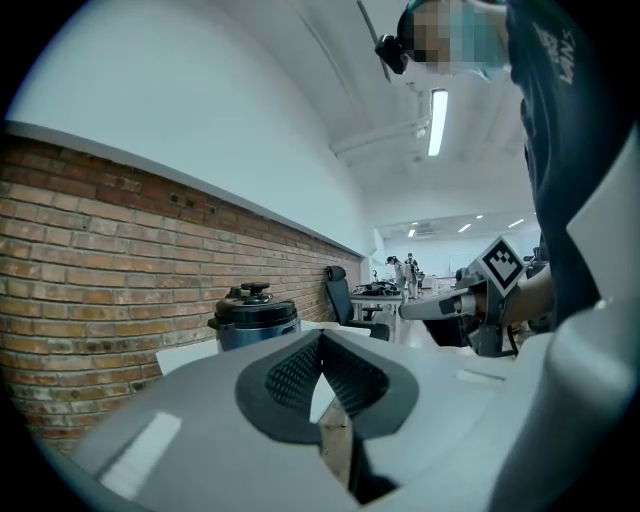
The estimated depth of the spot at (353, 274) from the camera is 2.69 metres.
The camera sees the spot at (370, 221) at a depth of 3.36 metres.
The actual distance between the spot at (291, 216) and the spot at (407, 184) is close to 3.22 metres.
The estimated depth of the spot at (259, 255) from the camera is 0.90 metres.
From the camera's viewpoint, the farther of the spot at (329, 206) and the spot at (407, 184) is the spot at (407, 184).
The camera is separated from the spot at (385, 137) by 1.64 metres.
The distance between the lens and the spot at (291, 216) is 0.99 metres.
